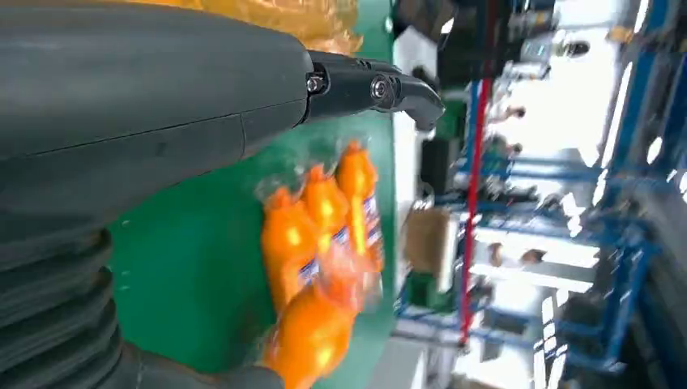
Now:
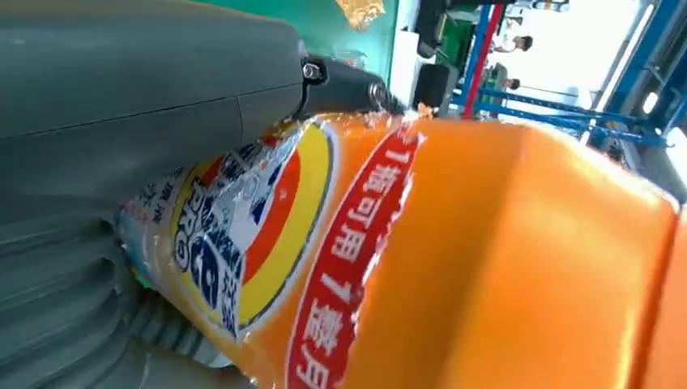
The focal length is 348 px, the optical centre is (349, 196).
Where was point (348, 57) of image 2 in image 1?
[352, 140]
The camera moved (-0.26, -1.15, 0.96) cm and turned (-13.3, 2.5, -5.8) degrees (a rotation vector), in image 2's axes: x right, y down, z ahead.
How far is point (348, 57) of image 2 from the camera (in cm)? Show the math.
Match in image 1: (352, 140)
Lens distortion: small
Corrected for the turn = (352, 140) rotated by (13.3, -2.5, 5.8) degrees = (347, 52)
Parallax in y = 52 − 57 = -5 px, too small to triangulate
Estimated depth ≈ 60.1 cm
